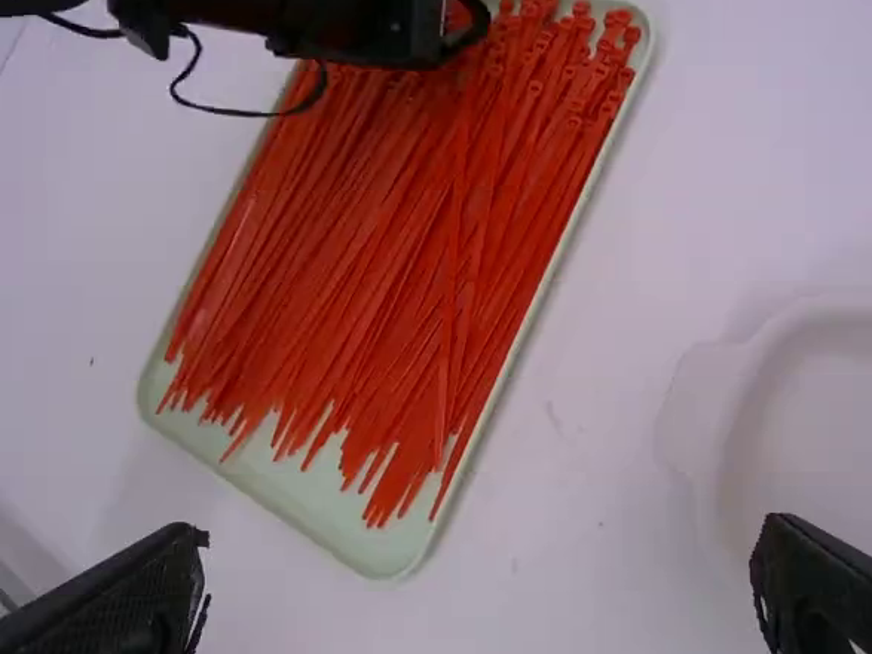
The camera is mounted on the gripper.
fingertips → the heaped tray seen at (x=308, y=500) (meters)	0.295
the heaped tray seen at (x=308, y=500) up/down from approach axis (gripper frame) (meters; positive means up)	-0.176
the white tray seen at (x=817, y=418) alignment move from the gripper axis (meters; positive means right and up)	(0.159, -0.080)
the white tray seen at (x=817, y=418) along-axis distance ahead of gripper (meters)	0.160
